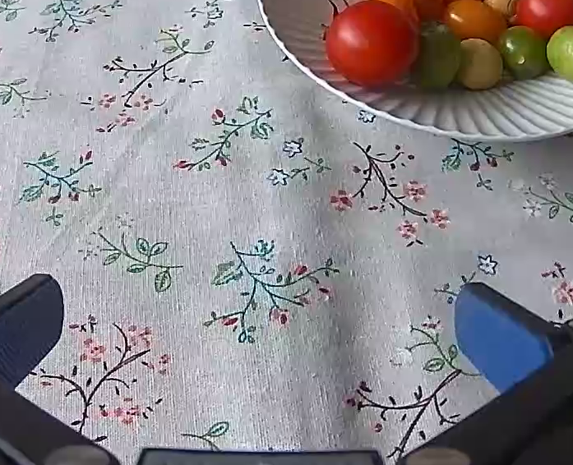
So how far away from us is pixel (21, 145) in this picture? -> Approximately 28.4 cm.
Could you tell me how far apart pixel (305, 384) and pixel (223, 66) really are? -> Roughly 17.2 cm in a straight line.
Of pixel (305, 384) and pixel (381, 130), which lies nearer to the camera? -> That's pixel (305, 384).
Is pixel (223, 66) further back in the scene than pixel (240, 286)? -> yes
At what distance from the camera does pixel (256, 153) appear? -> Roughly 28.1 cm from the viewpoint.
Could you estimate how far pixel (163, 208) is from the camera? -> Roughly 26.7 cm.
